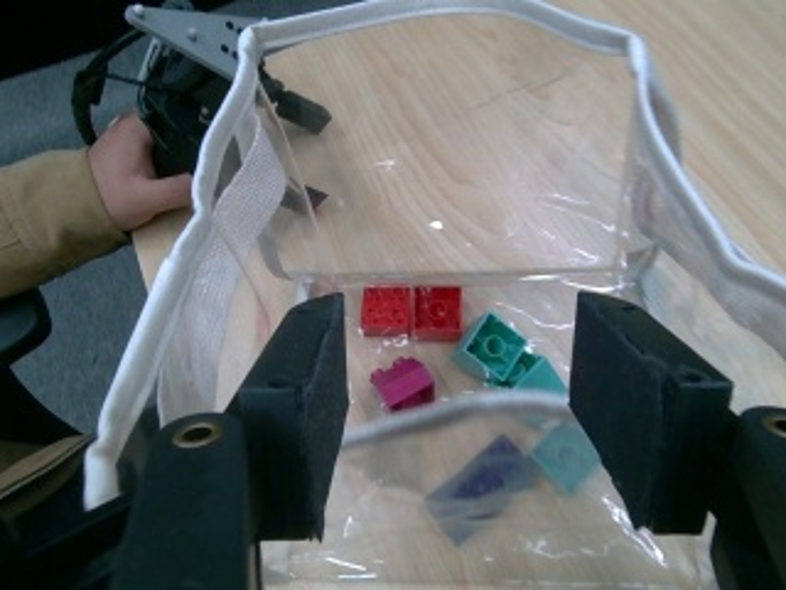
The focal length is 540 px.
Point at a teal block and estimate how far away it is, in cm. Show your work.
Location: (487, 350)
Opposite edges: (471, 373), (507, 326)
Size in the image = sqrt((507 - 471)**2 + (373 - 326)**2) = 59 px
Actual size ~ 3.7 cm
Depth = focal length * actual size / size in the image = 540 * 3.7 / 59 = 33.9 cm
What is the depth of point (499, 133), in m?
0.433
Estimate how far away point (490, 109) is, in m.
0.445
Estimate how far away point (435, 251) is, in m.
0.389
